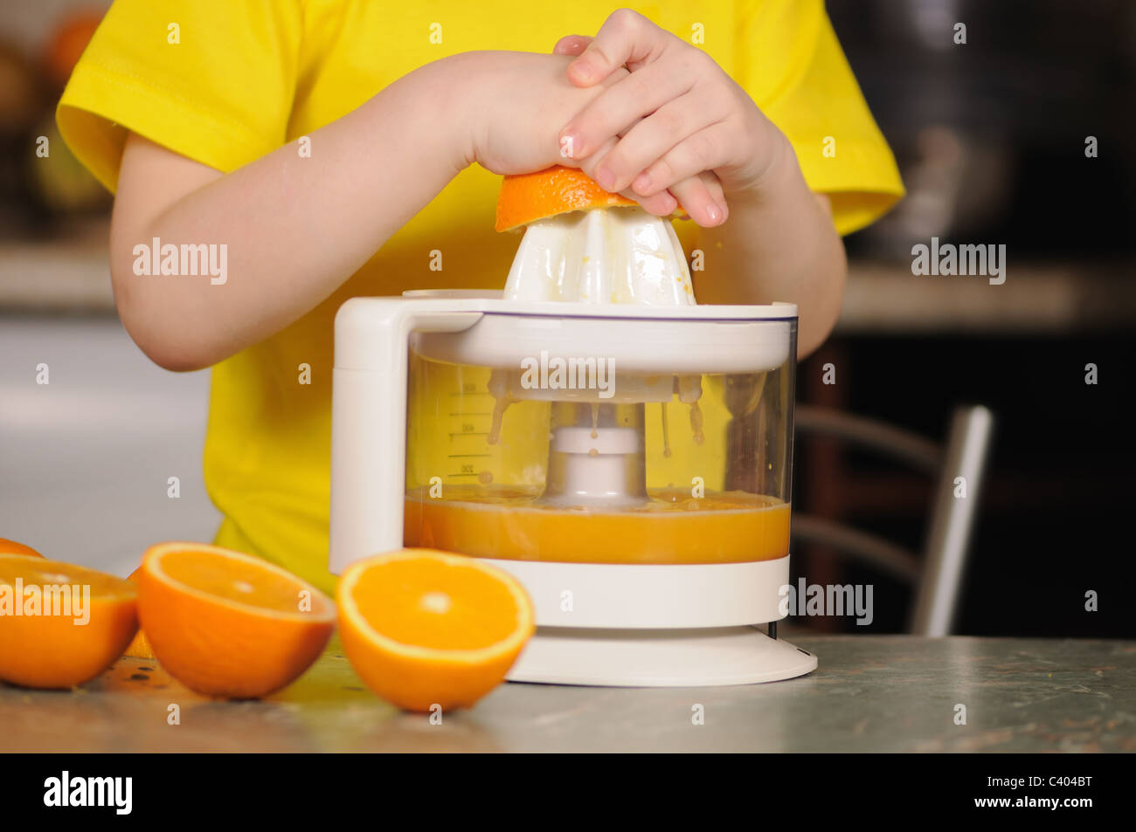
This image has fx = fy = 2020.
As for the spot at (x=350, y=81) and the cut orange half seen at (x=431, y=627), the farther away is the spot at (x=350, y=81).
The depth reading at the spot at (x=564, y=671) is 79.9 cm.
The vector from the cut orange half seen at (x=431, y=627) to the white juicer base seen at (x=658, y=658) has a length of 10.4 cm.
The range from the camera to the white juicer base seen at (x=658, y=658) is 80.7 cm.
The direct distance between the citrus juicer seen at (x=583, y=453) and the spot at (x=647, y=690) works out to 10.5 cm.
